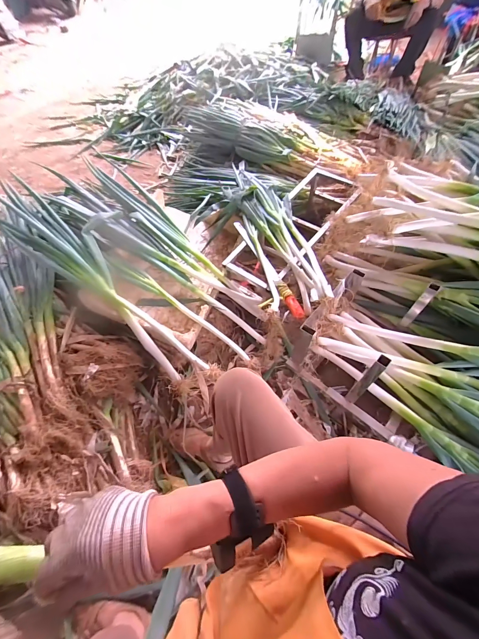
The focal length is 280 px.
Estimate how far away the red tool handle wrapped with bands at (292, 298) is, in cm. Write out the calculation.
Edges: (278, 283), (302, 319)
Actual size ≈ 13.6 cm
Size in the image = sqrt((302 - 278)^2 + (319 - 283)^2) = 43 px
Depth = focal length * actual size / size in the image = 280 * 13.6 / 43 = 88.6 cm
